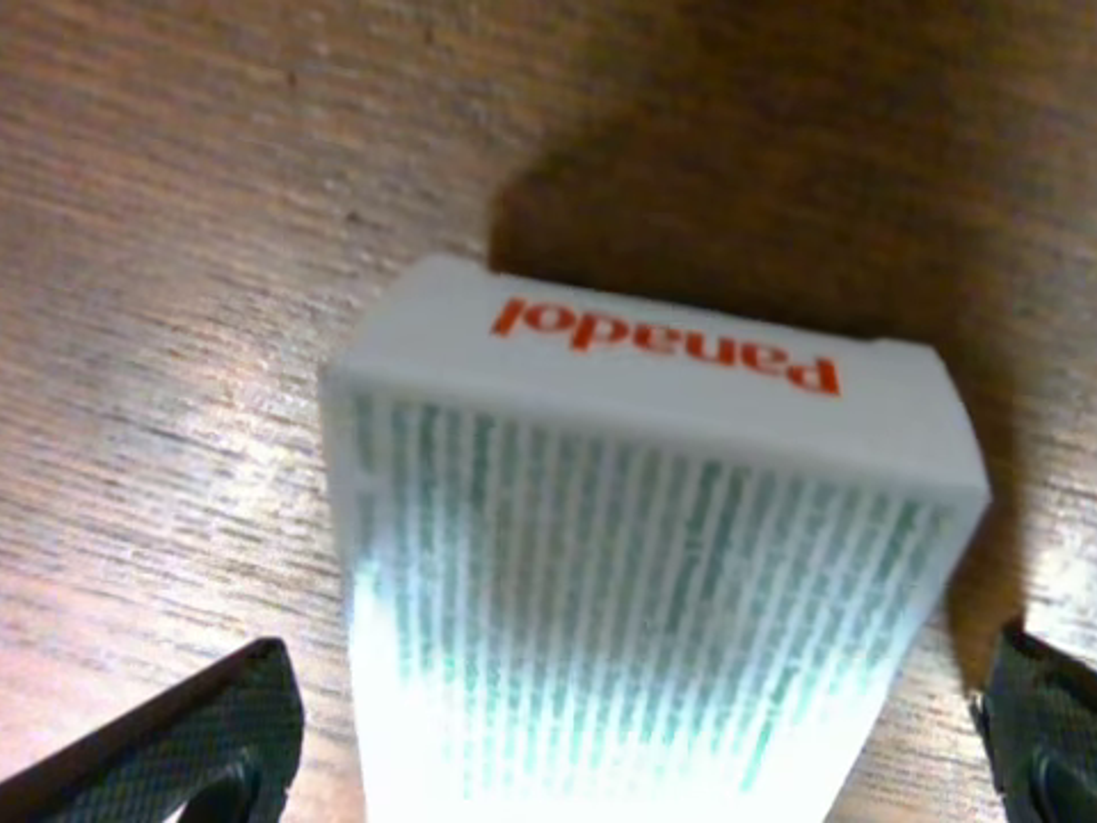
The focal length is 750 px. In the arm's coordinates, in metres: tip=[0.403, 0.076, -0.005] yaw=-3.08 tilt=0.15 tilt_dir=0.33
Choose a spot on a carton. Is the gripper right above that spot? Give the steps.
Carton: at (647, 549)
Spot straight below the gripper: (641, 676)
Error right in the picture: about 0.003 m
Error up in the picture: about 0.034 m
Picture right, in the arm's axes = (cos(yaw), sin(yaw)) = (cos(-3.08), sin(-3.08)) = (-0.998, -0.062)
Picture up, in the arm's axes = (-sin(yaw), cos(yaw)) = (0.062, -0.998)
Move = error right * picture right + error up * picture up = 0.003 * (-0.998, -0.062) + 0.034 * (0.062, -0.998) = (-0.001, -0.034) m
New position = tip + move = (0.403, 0.076) + (-0.001, -0.034) = (0.402, 0.042) m
Length of the move = sqrt((-0.001)^2 + (-0.034)^2) = 0.034 m
Lined up (within 0.02 m)? 0.034 >= 0.02, so no
